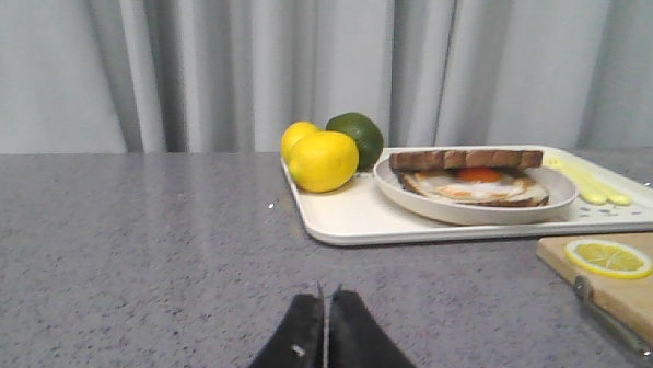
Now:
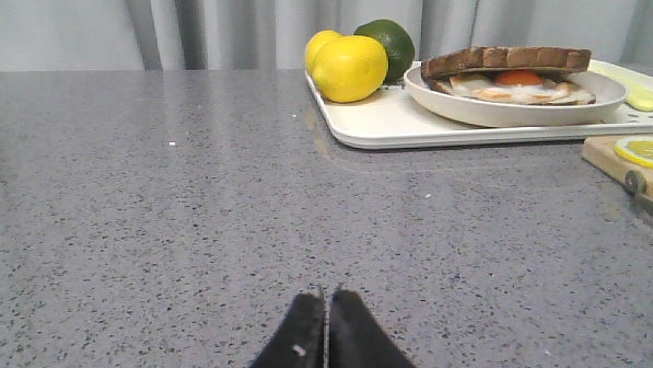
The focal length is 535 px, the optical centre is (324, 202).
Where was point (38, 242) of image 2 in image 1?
[25, 353]
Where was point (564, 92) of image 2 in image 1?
[520, 189]
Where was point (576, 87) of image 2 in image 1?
[532, 182]
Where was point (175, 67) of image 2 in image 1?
[157, 150]
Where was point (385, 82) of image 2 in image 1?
[357, 170]
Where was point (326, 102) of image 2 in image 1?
[301, 193]
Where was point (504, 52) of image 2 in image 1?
[463, 154]
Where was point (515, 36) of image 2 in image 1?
[478, 125]
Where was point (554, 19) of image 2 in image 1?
[512, 108]
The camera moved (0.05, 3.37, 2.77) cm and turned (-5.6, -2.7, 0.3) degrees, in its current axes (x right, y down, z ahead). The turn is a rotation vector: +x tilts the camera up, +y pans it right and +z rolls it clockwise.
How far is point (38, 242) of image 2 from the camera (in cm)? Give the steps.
Same point in image 1: (25, 353)
Lens distortion: small
Corrected for the turn = (25, 353) rotated by (5.6, 2.7, -0.3) degrees = (64, 296)
Shift in y = 296 - 242 = 54 px
Pixels from centre = 296 - 202 = 94 px
Depth = (focal length * move down - pixels from centre * move ahead) / shift = (535 * 3.37 - 94 * 2.77) / 54 = (1802.95 - 260.38) / 54 = 1542.57 / 54 = 28.6 cm
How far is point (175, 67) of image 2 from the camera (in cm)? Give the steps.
Same point in image 1: (157, 150)
Lens distortion: small
Corrected for the turn = (157, 150) rotated by (5.6, 2.7, -0.3) degrees = (182, 98)
Shift in y = 98 - 67 = 31 px
Pixels from centre = 98 - 202 = -104 px
Depth = (focal length * move down - pixels from centre * move ahead) / shift = (535 * 3.37 - (-104) * 2.77) / 31 = (1802.95 - (-288.08)) / 31 = 2091.03 / 31 = 67.5 cm
